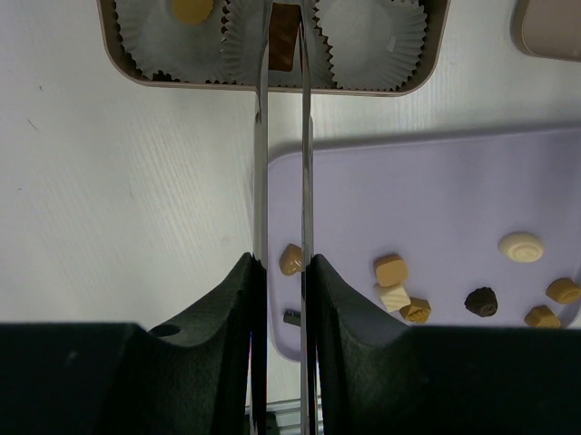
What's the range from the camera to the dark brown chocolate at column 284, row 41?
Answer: About 185 mm from the camera.
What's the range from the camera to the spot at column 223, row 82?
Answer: About 228 mm from the camera.
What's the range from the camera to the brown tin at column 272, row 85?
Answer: About 212 mm from the camera.
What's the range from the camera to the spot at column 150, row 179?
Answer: About 282 mm from the camera.
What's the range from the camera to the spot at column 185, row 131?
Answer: About 266 mm from the camera.
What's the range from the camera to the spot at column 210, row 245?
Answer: About 311 mm from the camera.
